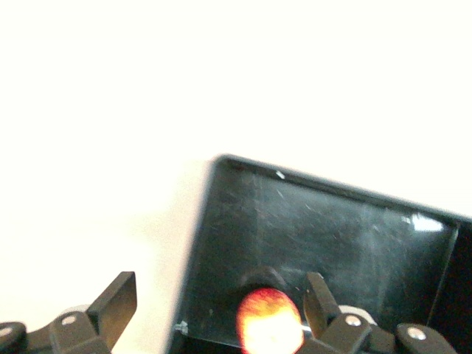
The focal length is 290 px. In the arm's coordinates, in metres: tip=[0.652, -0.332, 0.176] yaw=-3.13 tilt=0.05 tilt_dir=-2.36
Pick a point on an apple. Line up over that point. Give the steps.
Apple: at (269, 321)
Spot straight below the gripper: (224, 224)
Offset right in the image ≈ 0.044 m
Offset up in the image ≈ -0.090 m
Image right, in the arm's axes = (cos(yaw), sin(yaw)) = (cos(-3.13), sin(-3.13)) = (-1.000, -0.012)
Image up, in the arm's axes = (-sin(yaw), cos(yaw)) = (0.012, -1.000)
Move = offset right × image right + offset up × image up = 0.044 × (-1.000, -0.012) + (-0.090) × (0.012, -1.000) = (-0.045, 0.089) m
New position = tip + move = (0.652, -0.332) + (-0.045, 0.089) = (0.607, -0.243) m
Length of the move = √((-0.045)² + 0.089²) = 0.100 m
Lined up before the move (within 0.02 m)? 0.100 ≥ 0.02, so no
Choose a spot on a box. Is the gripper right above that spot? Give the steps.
Box: at (332, 222)
Spot straight below the gripper: (224, 224)
Offset right in the image ≈ 0.128 m
Offset up in the image ≈ 0.000 m
Image right, in the arm's axes = (cos(yaw), sin(yaw)) = (cos(-3.13), sin(-3.13)) = (-1.000, -0.012)
Image up, in the arm's axes = (-sin(yaw), cos(yaw)) = (0.012, -1.000)
Move = offset right × image right + offset up × image up = 0.128 × (-1.000, -0.012) + 0.000 × (0.012, -1.000) = (-0.128, -0.002) m
New position = tip + move = (0.652, -0.332) + (-0.128, -0.002) = (0.524, -0.334) m
Length of the move = √((-0.128)² + (-0.002)²) = 0.128 m
Lined up (within 0.02 m)? 0.128 ≥ 0.02, so no
